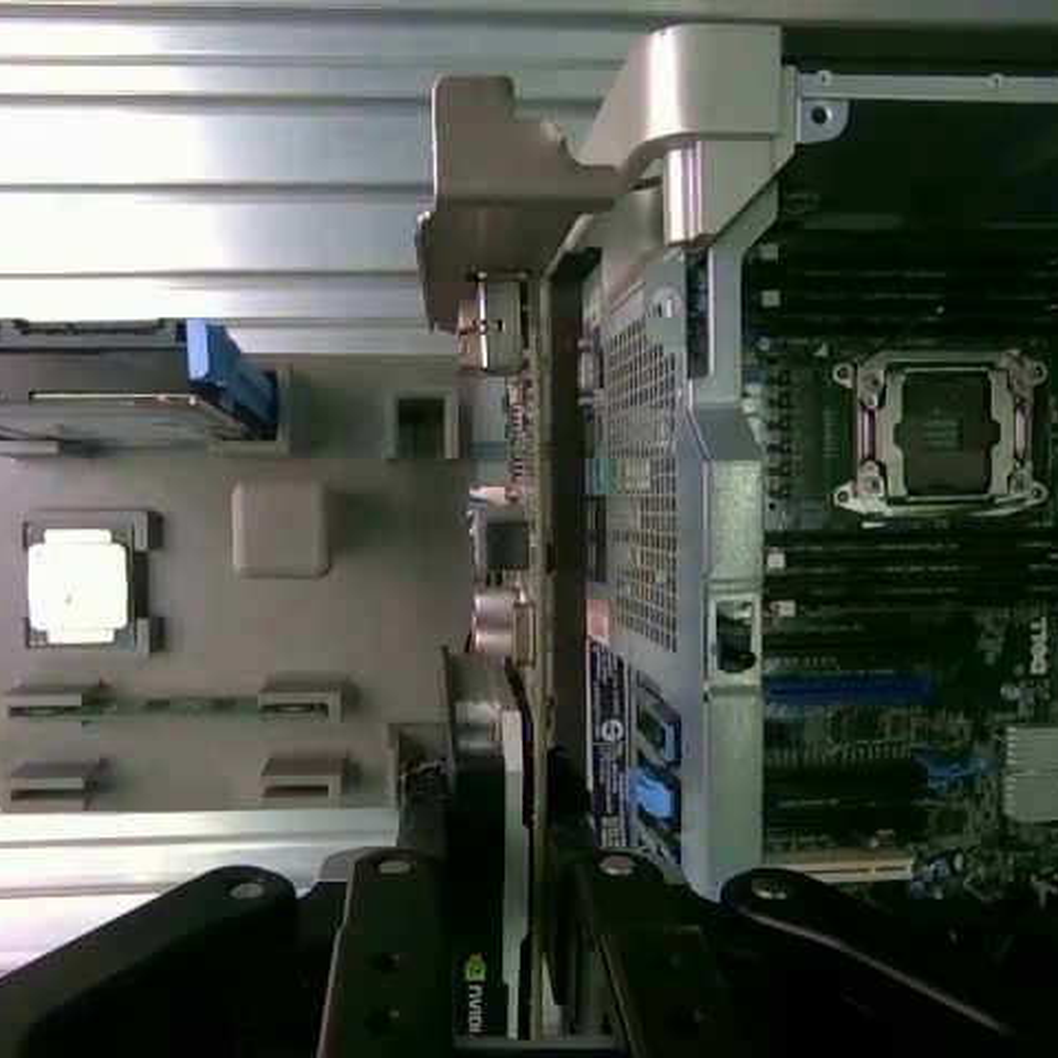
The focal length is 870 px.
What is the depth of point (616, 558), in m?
0.34
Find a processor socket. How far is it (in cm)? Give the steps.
Pixel: (944, 419)
Edge pixels: (940, 351), (940, 514)
Span in pixels = 514 - 351 = 163 px
True span ≈ 7.5 cm
Distance = focal length × true span / span in pixels = 870 × 7.5 / 163 = 40.0 cm
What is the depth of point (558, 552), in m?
0.39
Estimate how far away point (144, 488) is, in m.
0.39
